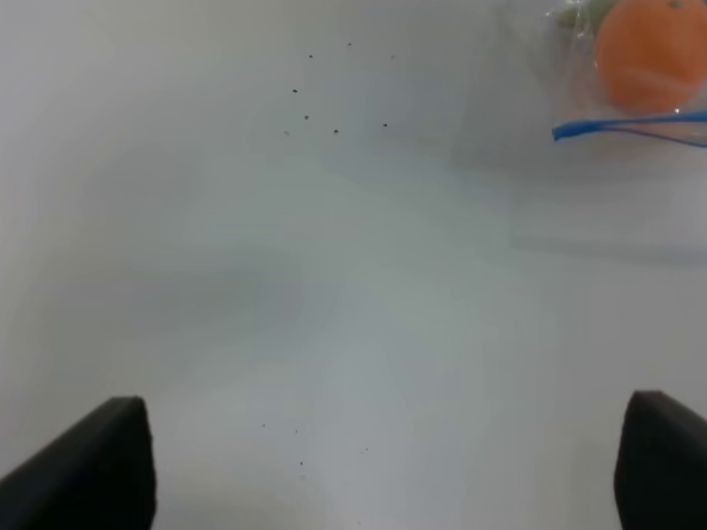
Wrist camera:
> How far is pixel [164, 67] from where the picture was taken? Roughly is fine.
Somewhere near 0.50 m.
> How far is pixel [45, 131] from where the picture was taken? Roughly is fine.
Somewhere near 0.46 m.
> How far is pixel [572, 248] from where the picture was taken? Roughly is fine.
Somewhere near 0.42 m.
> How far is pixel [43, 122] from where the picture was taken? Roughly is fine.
Somewhere near 0.47 m.
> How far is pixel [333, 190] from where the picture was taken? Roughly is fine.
Somewhere near 0.44 m.
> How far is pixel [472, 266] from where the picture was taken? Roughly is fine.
Somewhere near 0.41 m.
